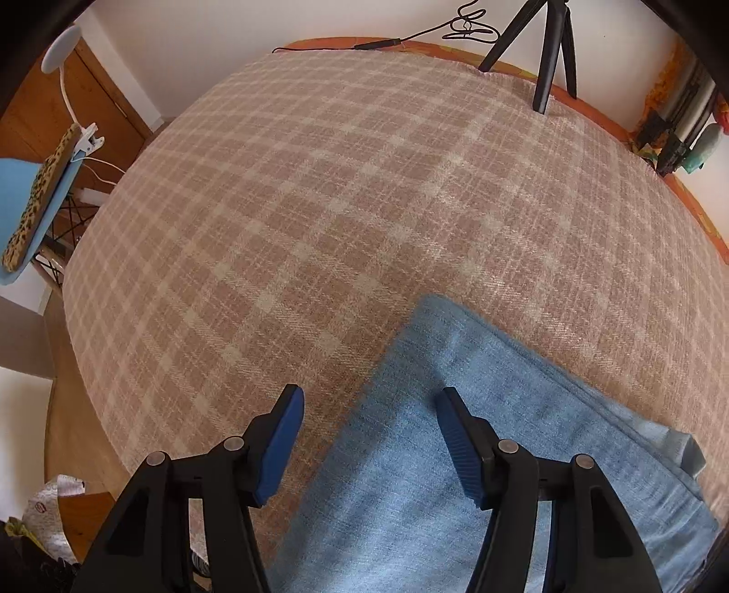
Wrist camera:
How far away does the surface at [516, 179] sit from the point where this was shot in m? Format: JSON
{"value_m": 0.161}
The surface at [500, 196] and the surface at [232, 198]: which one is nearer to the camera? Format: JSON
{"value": "surface at [500, 196]"}
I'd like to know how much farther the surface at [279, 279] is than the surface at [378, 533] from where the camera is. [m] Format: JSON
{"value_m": 0.048}
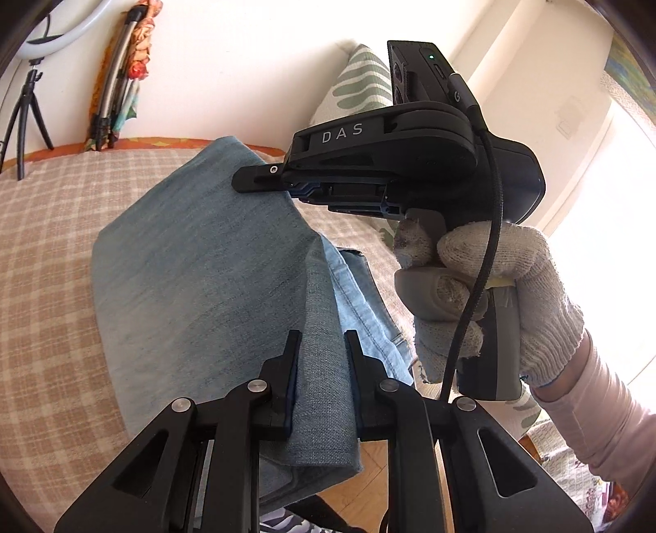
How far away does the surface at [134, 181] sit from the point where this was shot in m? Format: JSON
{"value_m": 0.296}
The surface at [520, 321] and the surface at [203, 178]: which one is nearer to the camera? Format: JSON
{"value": "surface at [520, 321]"}
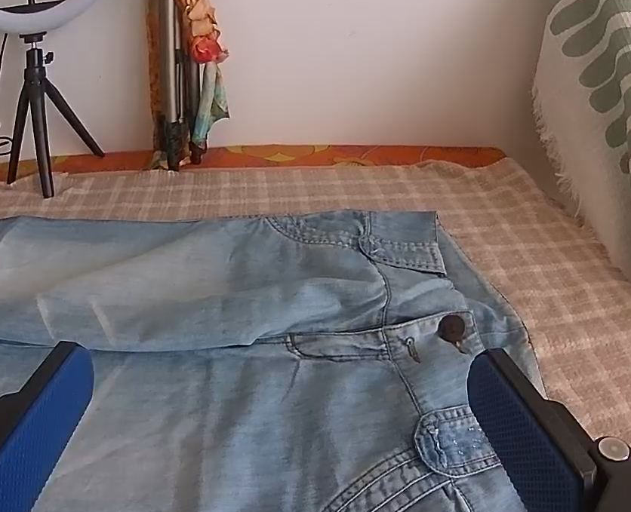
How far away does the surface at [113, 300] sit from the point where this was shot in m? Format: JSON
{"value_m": 0.399}
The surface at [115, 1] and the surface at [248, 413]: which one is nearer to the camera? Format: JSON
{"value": "surface at [248, 413]"}
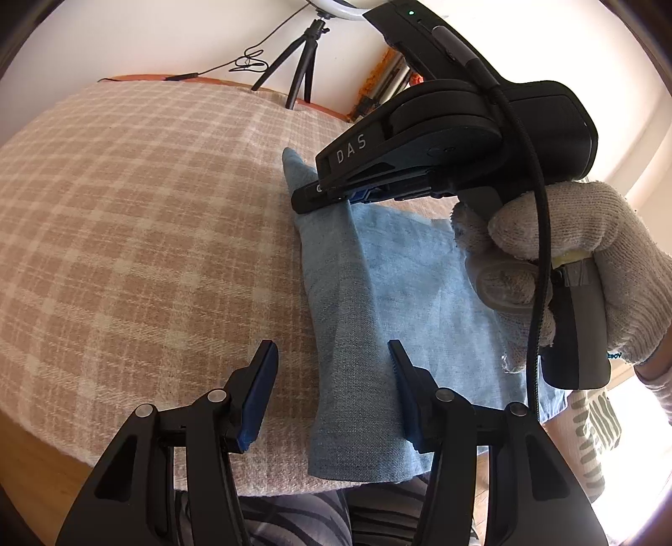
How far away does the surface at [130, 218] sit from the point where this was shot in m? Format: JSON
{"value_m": 0.142}
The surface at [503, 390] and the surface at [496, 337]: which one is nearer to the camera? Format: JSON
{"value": "surface at [503, 390]"}
